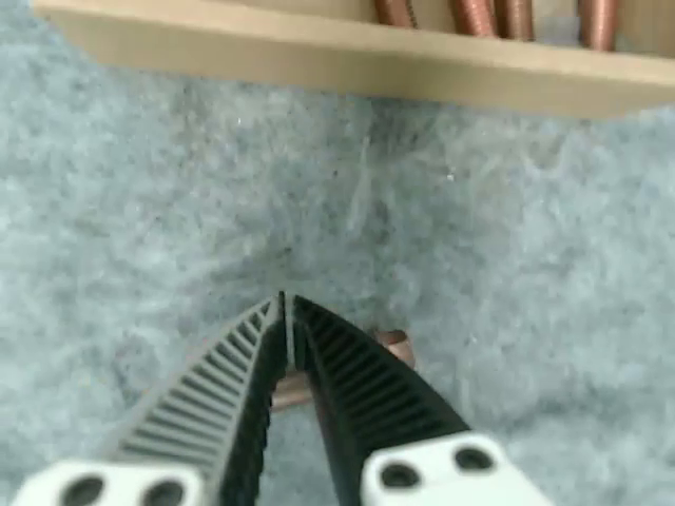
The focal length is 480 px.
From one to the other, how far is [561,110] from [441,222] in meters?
0.06

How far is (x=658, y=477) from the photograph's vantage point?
17.3 centimetres

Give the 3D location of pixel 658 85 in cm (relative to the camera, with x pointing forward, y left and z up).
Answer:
(13.8, -9.4, 5.0)

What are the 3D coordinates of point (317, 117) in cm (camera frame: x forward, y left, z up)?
(15.8, 0.6, 4.6)

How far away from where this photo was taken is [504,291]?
168 mm

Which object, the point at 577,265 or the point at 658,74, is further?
the point at 577,265

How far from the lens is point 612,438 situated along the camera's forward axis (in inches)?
6.75

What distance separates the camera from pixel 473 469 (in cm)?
7.5

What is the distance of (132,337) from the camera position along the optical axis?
0.490 ft

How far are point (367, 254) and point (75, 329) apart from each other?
0.312ft

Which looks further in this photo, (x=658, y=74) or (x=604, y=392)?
(x=604, y=392)

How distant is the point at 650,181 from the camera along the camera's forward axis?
0.569ft

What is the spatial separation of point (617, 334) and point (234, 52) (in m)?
0.16

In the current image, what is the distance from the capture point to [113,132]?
0.15 m

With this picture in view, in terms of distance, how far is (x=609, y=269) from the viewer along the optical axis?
0.563ft
